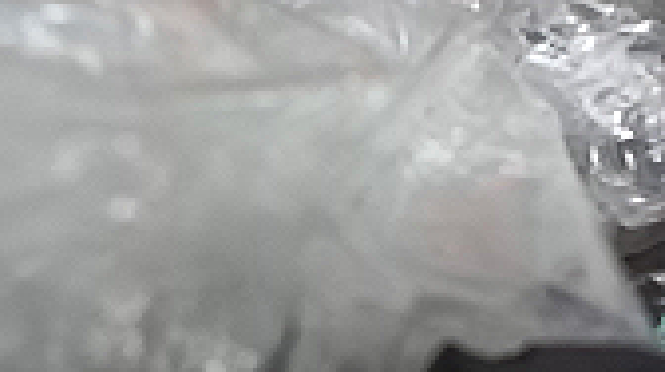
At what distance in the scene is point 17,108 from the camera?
124mm

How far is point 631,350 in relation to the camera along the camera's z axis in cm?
7.1

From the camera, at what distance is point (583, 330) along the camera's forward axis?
12.8 cm

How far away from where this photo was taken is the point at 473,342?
0.124m

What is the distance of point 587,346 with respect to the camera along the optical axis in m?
0.070

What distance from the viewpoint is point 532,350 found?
6.8 cm

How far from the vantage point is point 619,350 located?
71mm
